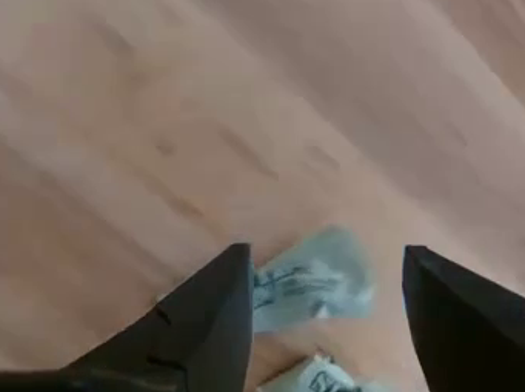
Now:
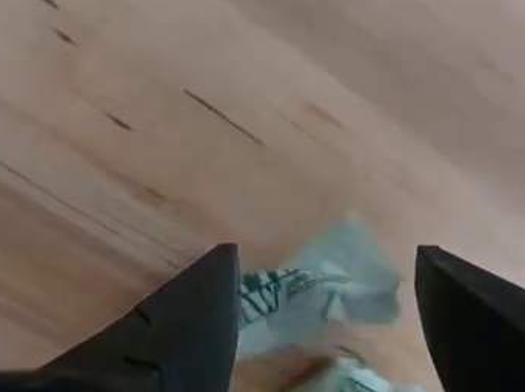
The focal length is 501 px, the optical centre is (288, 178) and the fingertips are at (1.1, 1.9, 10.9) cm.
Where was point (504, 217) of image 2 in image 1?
[454, 247]
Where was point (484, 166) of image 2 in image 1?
[441, 204]
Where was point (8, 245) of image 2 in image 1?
[56, 236]
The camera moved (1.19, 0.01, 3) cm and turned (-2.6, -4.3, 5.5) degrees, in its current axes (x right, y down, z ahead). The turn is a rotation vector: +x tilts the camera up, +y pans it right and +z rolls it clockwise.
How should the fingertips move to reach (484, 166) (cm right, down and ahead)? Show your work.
Same point in image 1: (441, 204)
Lens distortion: small
Without the rotation = (441, 204) rotated by (2.6, 4.3, -5.5) degrees = (484, 165)
Disparity in y = 165 − 166 = -1 px, too small to triangulate
Estimated depth ≈ 12.7 cm
Right of the camera = (x − centre x) × depth ÷ focal length = (484 − 288) × 12.7 ÷ 501 = 5.0 cm
Down from the camera = (y − centre y) × depth ÷ focal length = (166 − 178) × 12.7 ÷ 501 = -0.3 cm
Offset = (right, down, depth) − fingertips = (5.0, -0.3, 12.7) − (1.1, 1.9, 10.9) = (3.9, -2.2, 1.8) cm
Between the fingers? no
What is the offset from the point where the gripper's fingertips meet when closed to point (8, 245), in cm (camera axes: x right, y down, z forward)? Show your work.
Same point in image 1: (56, 236)
Lens distortion: small
Without the rotation = (56, 236) rotated by (2.6, 4.3, -5.5) degrees = (106, 231)
Disparity in x = 106 − 8 = 98 px
Pixels from centre = 106 − 288 = -182 px
Depth = (focal length × move right − pixels from centre × move ahead) ÷ disparity = (501 × 1.19 − (-182) × 3) ÷ 98 = (596.19 − (-546)) ÷ 98 = 1142.19 ÷ 98 = 11.7 cm
Right of the camera = (x − centre x) × depth ÷ focal length = (8 − 288) × 11.7 ÷ 501 = -6.5 cm
Down from the camera = (y − centre y) × depth ÷ focal length = (245 − 178) × 11.7 ÷ 501 = 1.6 cm
Offset = (right, down, depth) − fingertips = (-6.5, 1.6, 11.7) − (1.1, 1.9, 10.9) = (-7.6, -0.3, 0.8) cm
Between the fingers? no
